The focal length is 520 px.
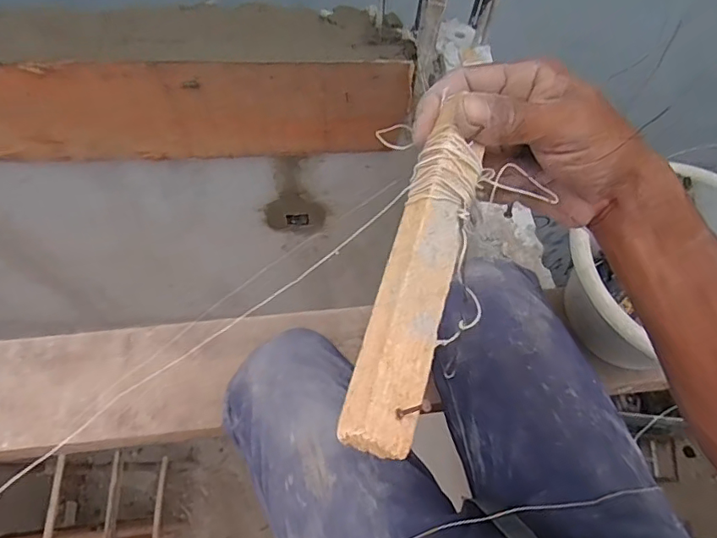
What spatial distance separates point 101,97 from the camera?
103.5 centimetres

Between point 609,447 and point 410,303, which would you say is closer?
point 410,303

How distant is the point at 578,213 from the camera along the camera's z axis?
33.4 centimetres

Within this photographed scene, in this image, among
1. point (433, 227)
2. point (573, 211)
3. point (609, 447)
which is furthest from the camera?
point (609, 447)

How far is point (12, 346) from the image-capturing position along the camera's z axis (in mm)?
678

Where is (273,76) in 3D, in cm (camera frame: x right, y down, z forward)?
(-17.2, -38.9, 104.5)

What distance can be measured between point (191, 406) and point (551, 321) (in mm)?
445

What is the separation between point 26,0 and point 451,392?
2010 millimetres

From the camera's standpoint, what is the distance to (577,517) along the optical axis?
45.3cm

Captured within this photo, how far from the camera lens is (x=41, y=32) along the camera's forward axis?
3.370 feet

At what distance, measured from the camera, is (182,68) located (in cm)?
100.7

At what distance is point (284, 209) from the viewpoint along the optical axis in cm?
155.3

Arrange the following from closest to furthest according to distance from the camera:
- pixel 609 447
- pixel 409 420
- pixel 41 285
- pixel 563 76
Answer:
pixel 409 420 → pixel 563 76 → pixel 609 447 → pixel 41 285

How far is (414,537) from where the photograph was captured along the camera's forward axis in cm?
46.0

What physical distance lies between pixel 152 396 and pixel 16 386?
173 millimetres

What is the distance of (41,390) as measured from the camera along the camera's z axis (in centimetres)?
65.5

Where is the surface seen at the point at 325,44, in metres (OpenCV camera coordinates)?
(-0.063, -0.436, 1.004)

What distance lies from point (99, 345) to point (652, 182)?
0.649 meters

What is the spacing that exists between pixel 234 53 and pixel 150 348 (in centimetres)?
61.5

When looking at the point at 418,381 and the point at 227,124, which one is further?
the point at 227,124

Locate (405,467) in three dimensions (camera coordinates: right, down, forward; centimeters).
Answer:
(4.6, 19.5, 50.9)

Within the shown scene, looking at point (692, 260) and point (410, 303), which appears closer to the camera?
point (410, 303)

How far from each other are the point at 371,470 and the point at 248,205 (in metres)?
1.173
